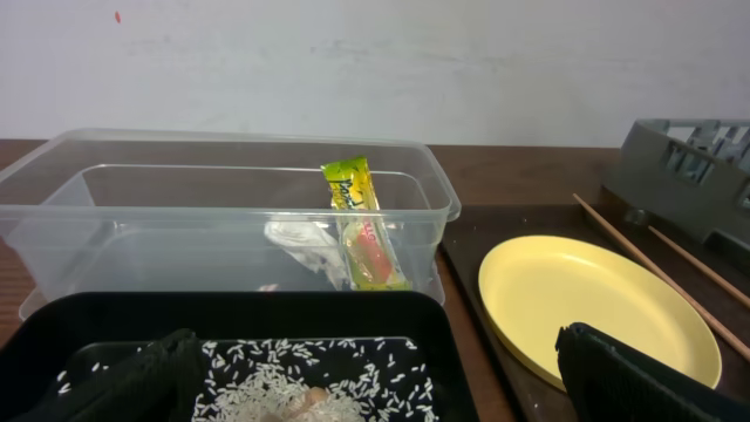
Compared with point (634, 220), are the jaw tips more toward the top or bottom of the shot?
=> Bottom
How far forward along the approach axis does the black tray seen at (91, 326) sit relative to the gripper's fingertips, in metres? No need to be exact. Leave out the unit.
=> 0.13
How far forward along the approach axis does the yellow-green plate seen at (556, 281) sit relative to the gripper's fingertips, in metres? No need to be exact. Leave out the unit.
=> 0.23
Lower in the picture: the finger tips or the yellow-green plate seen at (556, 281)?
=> The finger tips
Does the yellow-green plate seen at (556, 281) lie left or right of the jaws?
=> right
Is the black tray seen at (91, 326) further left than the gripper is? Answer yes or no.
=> Yes
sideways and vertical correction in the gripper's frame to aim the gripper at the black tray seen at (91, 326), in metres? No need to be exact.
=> left: 0.20, then down: 0.11
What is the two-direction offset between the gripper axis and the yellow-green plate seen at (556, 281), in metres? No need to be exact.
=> right: 0.17, then down: 0.15
